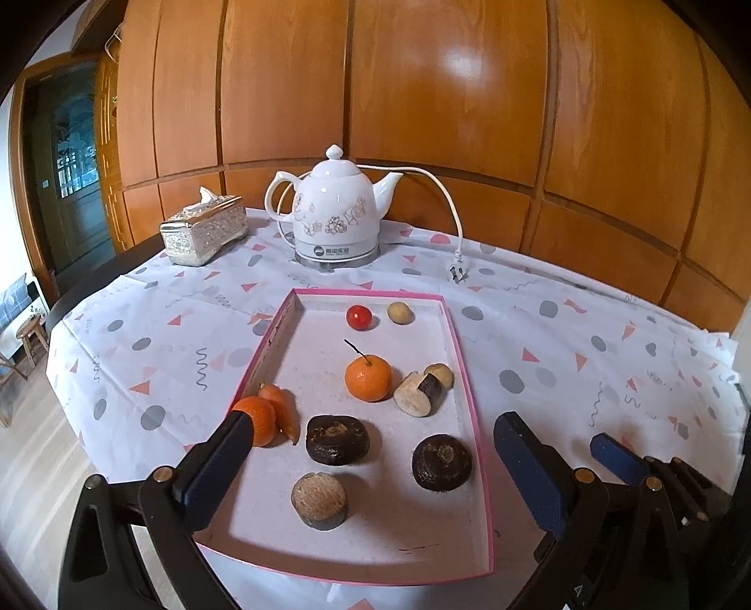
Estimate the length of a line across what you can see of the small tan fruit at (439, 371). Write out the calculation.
Physical size ≈ 2.6 cm
Edge pixels: (430, 365), (453, 382)
Size in pixels = √((453 - 430)² + (382 - 365)²) = 29 px
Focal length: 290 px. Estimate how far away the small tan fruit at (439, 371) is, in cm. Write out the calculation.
Distance from the camera = focal length · physical size / size in pixels = 290 · 2.6 / 29 = 26.0 cm
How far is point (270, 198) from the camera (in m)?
0.448
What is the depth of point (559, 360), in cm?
30.6
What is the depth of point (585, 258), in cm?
45.2
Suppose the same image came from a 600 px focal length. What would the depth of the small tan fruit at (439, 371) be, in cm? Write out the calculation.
Distance from the camera = focal length · physical size / size in pixels = 600 · 2.6 / 29 = 53.8 cm
